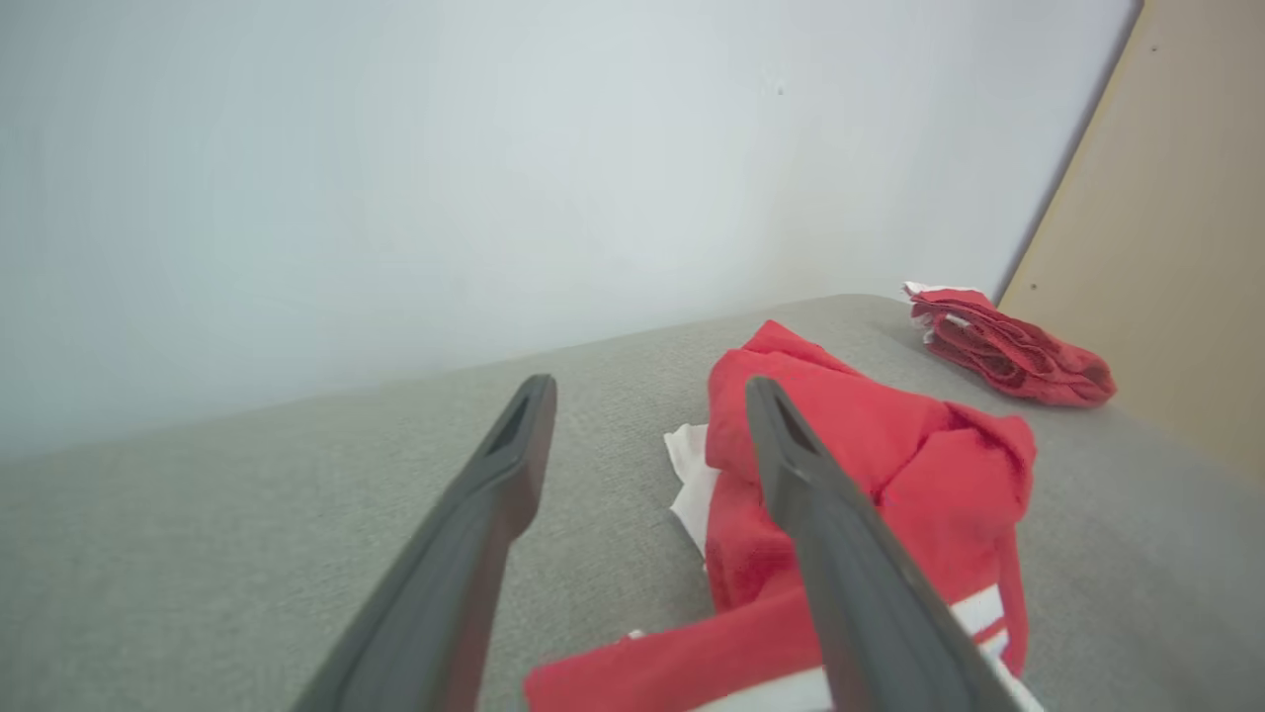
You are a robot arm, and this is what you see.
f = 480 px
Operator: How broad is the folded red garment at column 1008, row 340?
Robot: Approximately 5.6 centimeters.
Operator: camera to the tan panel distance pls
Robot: Approximately 84.8 centimeters.
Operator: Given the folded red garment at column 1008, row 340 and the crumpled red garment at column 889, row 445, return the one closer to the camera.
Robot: The crumpled red garment.
